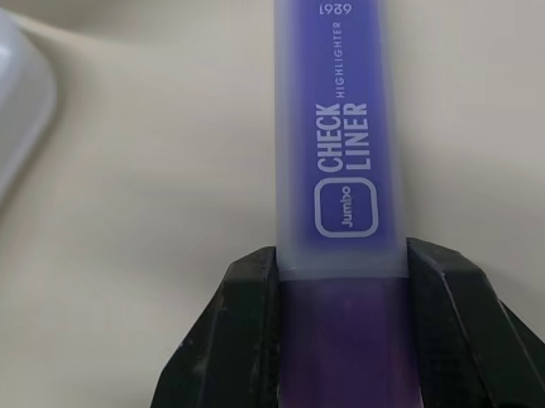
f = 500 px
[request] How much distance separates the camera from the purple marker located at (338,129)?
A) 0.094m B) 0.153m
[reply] A
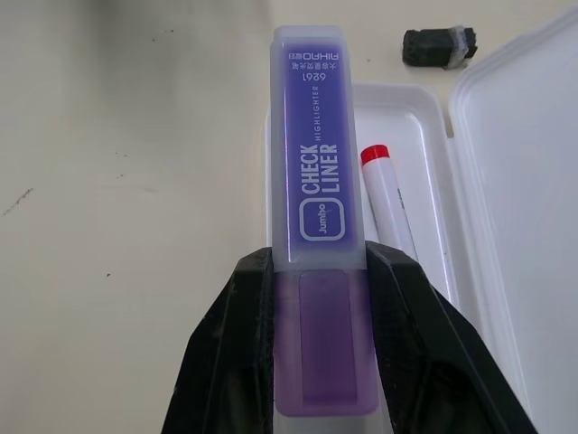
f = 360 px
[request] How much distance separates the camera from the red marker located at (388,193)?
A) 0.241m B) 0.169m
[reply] B
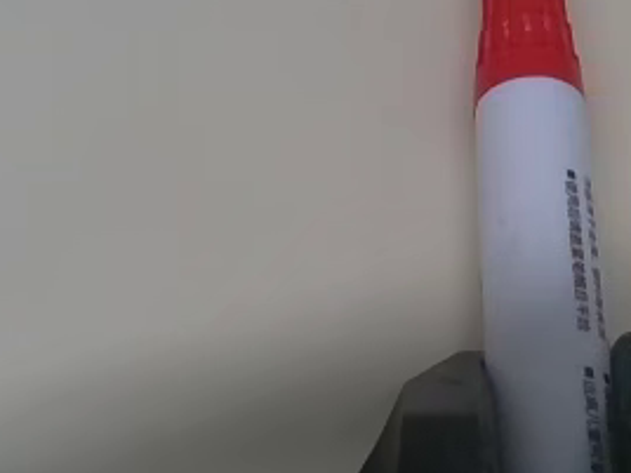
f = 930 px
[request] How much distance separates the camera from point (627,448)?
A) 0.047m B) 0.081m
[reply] B
